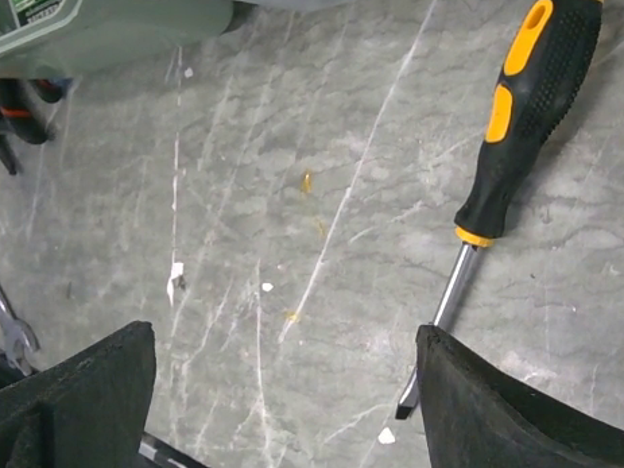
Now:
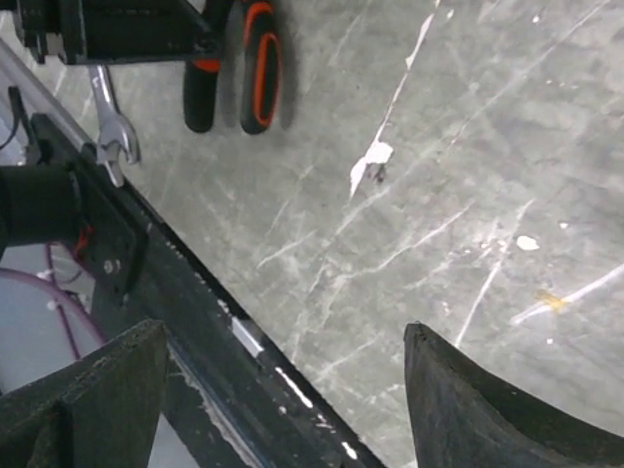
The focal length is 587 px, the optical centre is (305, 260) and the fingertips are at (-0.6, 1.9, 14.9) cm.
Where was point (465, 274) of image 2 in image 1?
[246, 323]
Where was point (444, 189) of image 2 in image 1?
[217, 275]
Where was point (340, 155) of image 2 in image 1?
[158, 282]
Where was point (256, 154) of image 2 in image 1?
[111, 305]
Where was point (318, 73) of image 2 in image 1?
[130, 235]
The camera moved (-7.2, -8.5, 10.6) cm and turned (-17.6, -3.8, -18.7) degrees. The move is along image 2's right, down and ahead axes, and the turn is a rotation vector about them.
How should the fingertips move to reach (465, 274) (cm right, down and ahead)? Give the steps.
In image 1: (246, 323)
Lens distortion: small
Without the rotation = (246, 323) rotated by (17.6, 3.8, 18.7) degrees = (296, 128)
Disparity in x = 296 - 465 = -169 px
Pixels from centre = 296 - 305 = -9 px
Depth = (focal length * move right - pixels from centre * move ahead) / disparity = (587 * (-7.2) - (-9) * 10.6) / (-169) = (-4226.4 - (-95.4)) / (-169) = -4131 / (-169) = 24.4 cm
Right of the camera = (x - centre x) * depth / focal length = (465 - 305) * 24.4 / 587 = 6.7 cm
Down from the camera = (y - centre y) * depth / focal length = (274 - 260) * 24.4 / 587 = 0.6 cm
Offset = (right, down, depth) - fingertips = (6.7, 0.6, 24.4) - (-0.6, 1.9, 14.9) = (7.3, -1.3, 9.5) cm
Would the fingertips close on that exact spot? no
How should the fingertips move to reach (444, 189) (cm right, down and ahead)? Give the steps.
In image 1: (217, 275)
Lens distortion: small
Without the rotation = (217, 275) rotated by (17.6, 3.8, 18.7) degrees = (283, 70)
Disparity in x = 283 - 444 = -161 px
Pixels from centre = 283 - 305 = -22 px
Depth = (focal length * move right - pixels from centre * move ahead) / disparity = (587 * (-7.2) - (-22) * 10.6) / (-161) = (-4226.4 - (-233.2)) / (-161) = -3993.2 / (-161) = 24.8 cm
Right of the camera = (x - centre x) * depth / focal length = (444 - 305) * 24.8 / 587 = 5.9 cm
Down from the camera = (y - centre y) * depth / focal length = (189 - 260) * 24.8 / 587 = -3.0 cm
Offset = (right, down, depth) - fingertips = (5.9, -3.0, 24.8) - (-0.6, 1.9, 14.9) = (6.5, -4.9, 9.9) cm
Would the fingertips close on that exact spot? no
